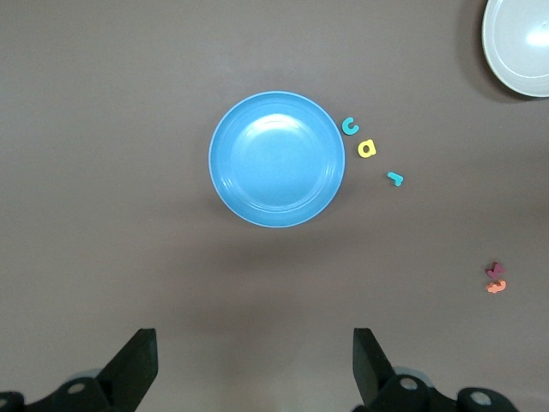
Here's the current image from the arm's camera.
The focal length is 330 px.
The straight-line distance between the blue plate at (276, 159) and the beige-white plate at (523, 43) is 393 millimetres.
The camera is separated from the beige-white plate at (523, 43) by 476 millimetres.
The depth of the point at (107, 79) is 474 millimetres.
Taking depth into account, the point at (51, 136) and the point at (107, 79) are 123 millimetres apart.
